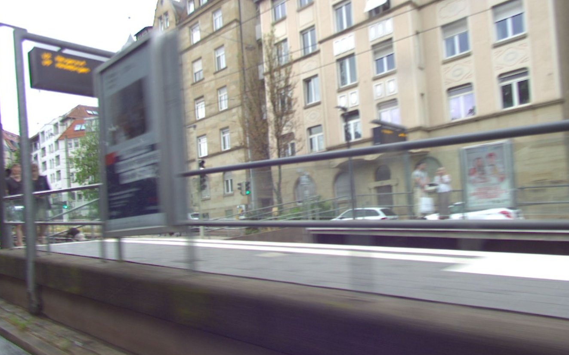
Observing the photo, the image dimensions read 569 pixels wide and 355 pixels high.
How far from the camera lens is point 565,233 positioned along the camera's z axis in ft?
29.4

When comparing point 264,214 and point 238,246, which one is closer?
point 264,214

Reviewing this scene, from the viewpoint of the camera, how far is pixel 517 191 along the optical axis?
1173cm

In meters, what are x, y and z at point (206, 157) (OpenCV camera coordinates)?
(-0.63, -0.15, 3.57)

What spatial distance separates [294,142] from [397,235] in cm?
1042

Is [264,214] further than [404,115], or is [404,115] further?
[404,115]

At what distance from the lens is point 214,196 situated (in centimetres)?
4704

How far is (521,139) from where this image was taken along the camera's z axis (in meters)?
19.9

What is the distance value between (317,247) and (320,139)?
80.9 inches

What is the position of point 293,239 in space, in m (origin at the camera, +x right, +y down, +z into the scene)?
(0.12, 0.81, 5.67)

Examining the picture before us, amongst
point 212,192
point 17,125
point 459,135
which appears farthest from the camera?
point 212,192

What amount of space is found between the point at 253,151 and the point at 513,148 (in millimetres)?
10908

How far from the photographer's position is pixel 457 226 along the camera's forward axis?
10626 mm

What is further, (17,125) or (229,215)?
(17,125)

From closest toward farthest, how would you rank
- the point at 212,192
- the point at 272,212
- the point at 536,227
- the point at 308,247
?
1. the point at 272,212
2. the point at 308,247
3. the point at 536,227
4. the point at 212,192

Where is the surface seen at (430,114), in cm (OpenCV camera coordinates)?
(795, -328, 2326)

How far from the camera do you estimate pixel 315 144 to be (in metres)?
2.78

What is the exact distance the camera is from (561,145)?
18811 mm

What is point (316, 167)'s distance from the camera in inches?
109

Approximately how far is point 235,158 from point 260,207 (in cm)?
45

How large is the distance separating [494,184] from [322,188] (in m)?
11.0

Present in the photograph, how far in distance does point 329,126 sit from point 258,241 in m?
21.9

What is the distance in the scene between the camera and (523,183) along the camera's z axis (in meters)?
11.7
